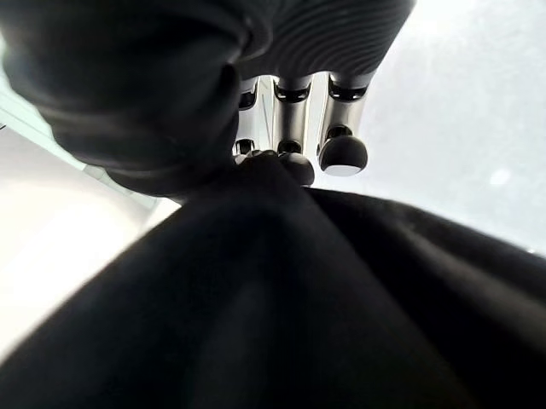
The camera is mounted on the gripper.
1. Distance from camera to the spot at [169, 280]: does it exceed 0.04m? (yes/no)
yes
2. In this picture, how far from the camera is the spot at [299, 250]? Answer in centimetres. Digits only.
6.5
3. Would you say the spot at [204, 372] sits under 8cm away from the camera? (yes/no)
yes
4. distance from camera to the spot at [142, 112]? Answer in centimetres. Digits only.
6.1
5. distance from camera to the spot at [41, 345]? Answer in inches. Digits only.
2.0
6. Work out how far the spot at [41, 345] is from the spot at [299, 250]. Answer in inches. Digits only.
2.2
